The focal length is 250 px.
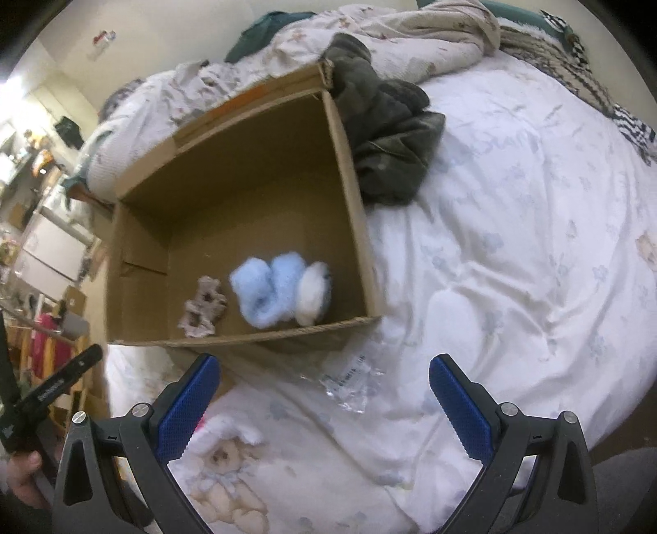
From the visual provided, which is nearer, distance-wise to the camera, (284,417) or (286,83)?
(284,417)

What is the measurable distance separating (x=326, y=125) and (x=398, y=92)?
4.54 inches

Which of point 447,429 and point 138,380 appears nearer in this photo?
point 447,429

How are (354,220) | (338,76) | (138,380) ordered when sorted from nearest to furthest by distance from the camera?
(354,220)
(338,76)
(138,380)

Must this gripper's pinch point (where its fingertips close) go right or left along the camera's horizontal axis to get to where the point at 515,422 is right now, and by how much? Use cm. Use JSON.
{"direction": "right", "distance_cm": 5.7}

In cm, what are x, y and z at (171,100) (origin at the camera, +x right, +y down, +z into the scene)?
(-45.3, -53.9, 48.6)

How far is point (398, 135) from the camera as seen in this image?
0.219 meters

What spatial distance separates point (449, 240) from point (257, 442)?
0.258 m

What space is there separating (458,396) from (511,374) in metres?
0.133

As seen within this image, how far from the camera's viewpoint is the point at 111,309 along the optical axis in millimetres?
208

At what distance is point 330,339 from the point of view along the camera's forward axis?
0.219 metres

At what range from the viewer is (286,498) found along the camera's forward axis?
0.165 meters

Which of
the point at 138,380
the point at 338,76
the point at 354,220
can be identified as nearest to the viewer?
the point at 354,220

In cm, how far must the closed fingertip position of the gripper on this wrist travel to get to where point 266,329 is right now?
8.7

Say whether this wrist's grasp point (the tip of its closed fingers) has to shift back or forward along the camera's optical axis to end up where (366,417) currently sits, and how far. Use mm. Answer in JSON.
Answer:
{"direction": "forward", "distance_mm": 53}

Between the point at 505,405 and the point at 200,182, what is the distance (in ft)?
1.060

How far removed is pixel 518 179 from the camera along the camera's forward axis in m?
0.214

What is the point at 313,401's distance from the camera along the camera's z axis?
0.639 ft

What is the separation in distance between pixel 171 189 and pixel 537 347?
412 mm

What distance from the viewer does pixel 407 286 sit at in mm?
219

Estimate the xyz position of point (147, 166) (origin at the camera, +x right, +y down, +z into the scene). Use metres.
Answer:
(-0.268, -0.175, 0.277)

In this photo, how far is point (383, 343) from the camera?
0.204 metres

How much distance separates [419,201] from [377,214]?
50 mm

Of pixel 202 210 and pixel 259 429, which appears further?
pixel 202 210

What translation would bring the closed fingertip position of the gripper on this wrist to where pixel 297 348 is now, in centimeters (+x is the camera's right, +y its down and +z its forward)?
(-2.8, 2.2, 9.5)

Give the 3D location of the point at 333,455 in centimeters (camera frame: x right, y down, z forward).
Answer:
(0.6, 14.2, 17.5)

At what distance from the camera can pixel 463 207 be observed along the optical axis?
228 mm
